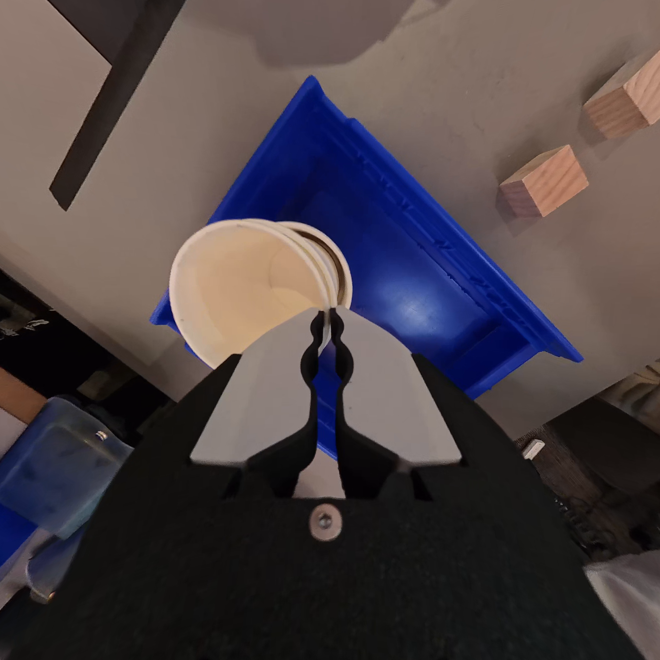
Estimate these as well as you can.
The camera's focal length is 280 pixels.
Along the viewing direction, how far away is the spot at (x=190, y=290)?

6 inches

Which object lies further away from the lens, the spot at (x=329, y=215) or the spot at (x=473, y=441)?

the spot at (x=329, y=215)

Next: depth of the spot at (x=94, y=365) minus depth of the spot at (x=29, y=432).

17 inches

Let me know the depth of the spot at (x=20, y=117).

11 inches

Distance from the spot at (x=473, y=441) to the spot at (x=190, y=290)?

6 inches

How far apart are the spot at (x=20, y=117) and the spot at (x=94, y=365) in real space, point to point?

23 inches

